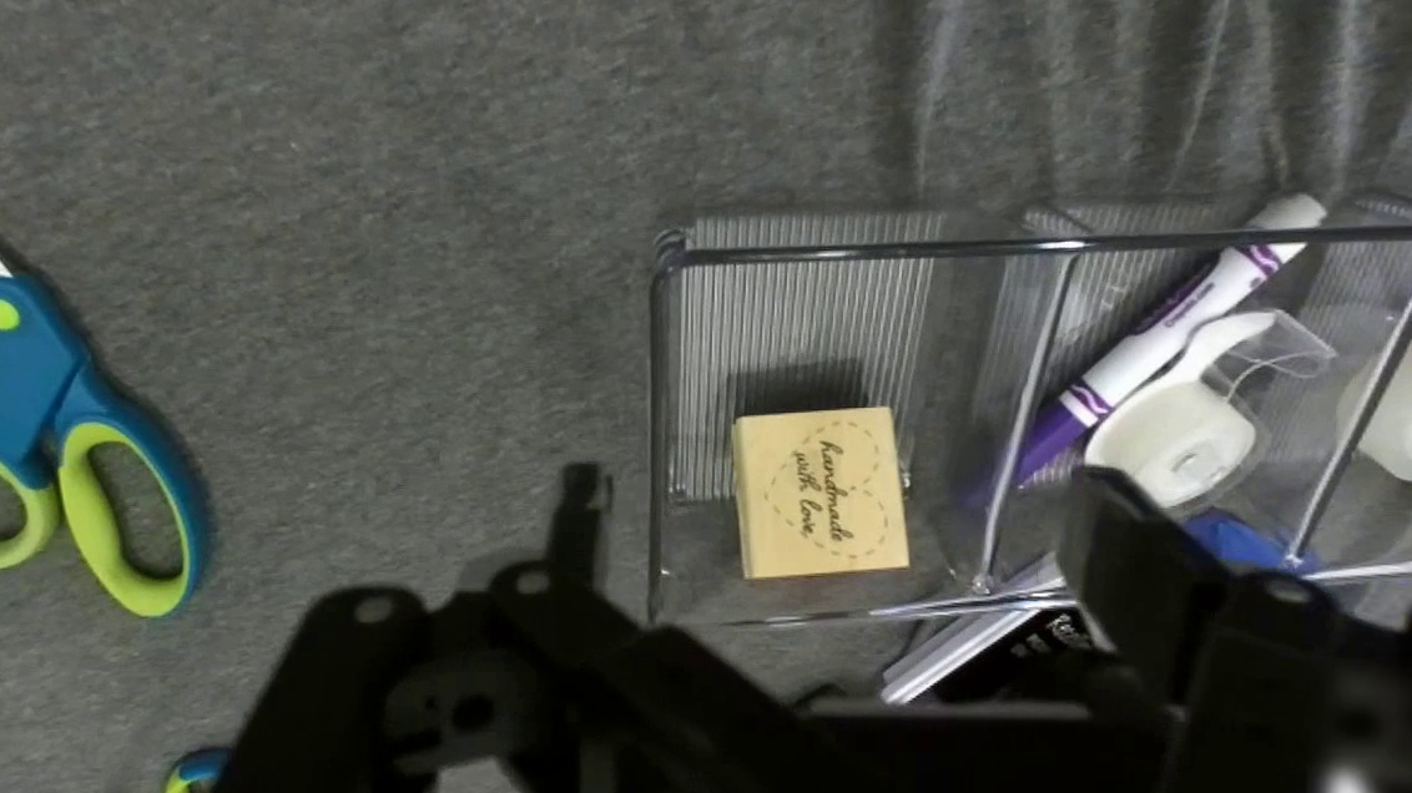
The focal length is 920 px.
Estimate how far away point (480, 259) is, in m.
0.273
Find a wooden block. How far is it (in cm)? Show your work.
Location: (822, 493)
Endpoints: (735, 499), (901, 487)
Span in pixels = √((901 − 735)² + (499 − 487)²) = 166 px
Real span ≈ 5.5 cm
Depth = focal length × real span ÷ span in pixels = 920 × 5.5 ÷ 166 = 30.5 cm
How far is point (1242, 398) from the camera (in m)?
0.332
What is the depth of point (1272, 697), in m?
0.090
